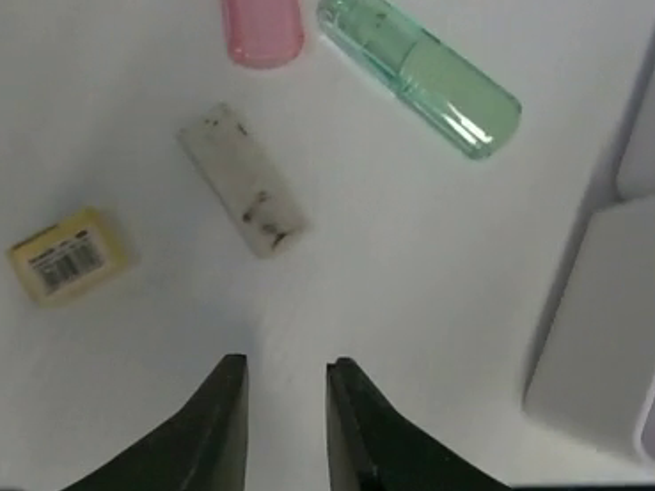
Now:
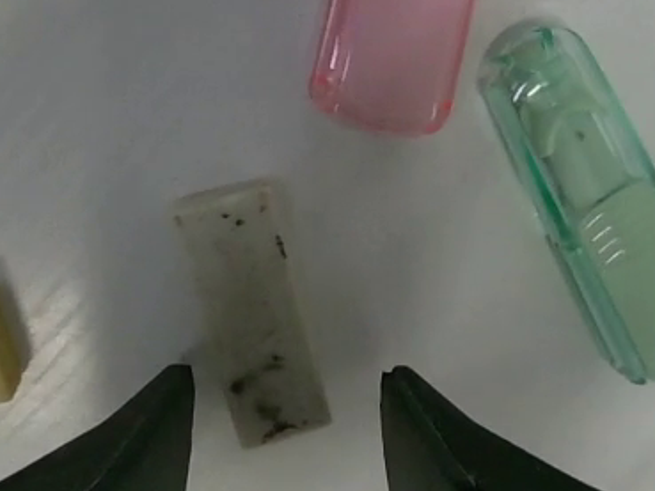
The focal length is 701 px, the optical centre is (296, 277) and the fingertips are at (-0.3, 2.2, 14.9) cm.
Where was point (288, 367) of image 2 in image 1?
[273, 197]
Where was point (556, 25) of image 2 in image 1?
out of view
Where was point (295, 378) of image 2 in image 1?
[279, 203]
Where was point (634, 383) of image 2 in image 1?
[479, 156]
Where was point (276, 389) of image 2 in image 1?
[269, 212]
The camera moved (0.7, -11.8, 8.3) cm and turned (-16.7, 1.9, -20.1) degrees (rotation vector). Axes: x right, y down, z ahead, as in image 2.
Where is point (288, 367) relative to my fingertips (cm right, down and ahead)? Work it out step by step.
In image 1: (273, 197)
Lens distortion: small
Corrected for the turn = (273, 197) rotated by (16.7, -1.9, 20.1) degrees = (316, -27)
Disparity in y = -27 − 367 = -394 px
Pixels from centre = -27 − 277 = -304 px
Depth = (focal length × move down − pixels from centre × move ahead) / disparity = (701 × (-11.8) − (-304) × 8.3) / (-394) = (-8271.8 − (-2523.2)) / (-394) = -5748.6 / (-394) = 14.6 cm
Right of the camera = (x − centre x) × depth / focal length = (288 − 296) × 14.6 / 701 = -0.2 cm
Down from the camera = (y − centre y) × depth / focal length = (367 − 277) × 14.6 / 701 = 1.9 cm
Offset = (right, down, depth) − fingertips = (-0.2, 1.9, 14.6) − (-0.3, 2.2, 14.9) = (0.1, -0.3, -0.3) cm
Is that point where the fingertips would close? yes
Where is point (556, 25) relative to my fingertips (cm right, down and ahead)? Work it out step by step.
In image 1: out of view, so can't triangulate
Depth ≈ 13.8 cm
Right of the camera = (x − centre x) × depth / focal length = (556 − 296) × 13.8 / 701 = 5.1 cm
Down from the camera = (y − centre y) × depth / focal length = (25 − 277) × 13.8 / 701 = -5.0 cm
Offset = (right, down, depth) − fingertips = (5.1, -5.0, 13.8) − (-0.3, 2.2, 14.9) = (5.4, -7.2, -1.1) cm
Is that point where the fingertips would close? no
